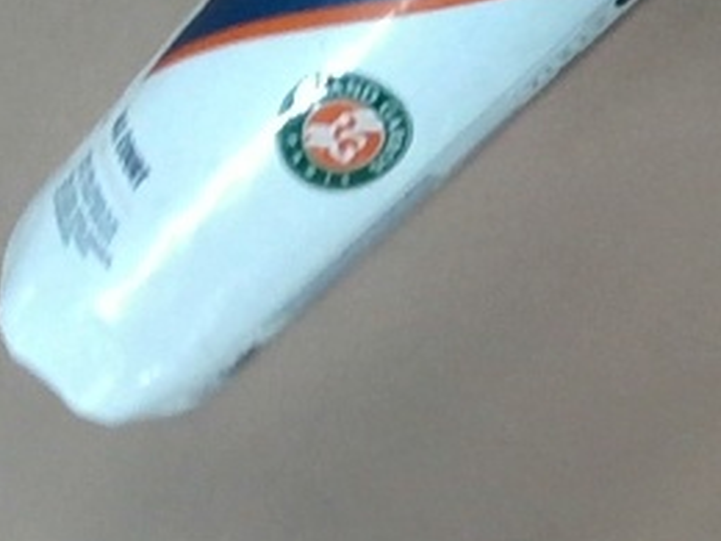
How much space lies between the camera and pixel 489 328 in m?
0.33

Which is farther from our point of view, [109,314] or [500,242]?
[500,242]

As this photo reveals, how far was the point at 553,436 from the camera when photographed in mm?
336

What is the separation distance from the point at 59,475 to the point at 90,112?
141 mm

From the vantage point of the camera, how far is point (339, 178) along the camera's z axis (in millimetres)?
245

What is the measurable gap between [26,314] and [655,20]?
0.18 m

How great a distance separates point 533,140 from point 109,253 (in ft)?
0.40

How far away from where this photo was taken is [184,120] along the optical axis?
0.816 ft

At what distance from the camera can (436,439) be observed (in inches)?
13.67

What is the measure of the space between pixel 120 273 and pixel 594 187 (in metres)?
0.13

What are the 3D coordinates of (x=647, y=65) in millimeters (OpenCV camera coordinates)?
(76, -55, 286)

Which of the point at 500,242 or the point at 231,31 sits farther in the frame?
the point at 500,242

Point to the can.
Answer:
[359,51]

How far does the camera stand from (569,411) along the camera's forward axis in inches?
13.05

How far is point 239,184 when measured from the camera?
0.25m

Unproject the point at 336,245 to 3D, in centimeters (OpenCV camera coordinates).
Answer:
(-0.6, -0.6, 26.1)

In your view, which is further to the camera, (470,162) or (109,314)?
(470,162)

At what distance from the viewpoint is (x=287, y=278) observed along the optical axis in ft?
0.87
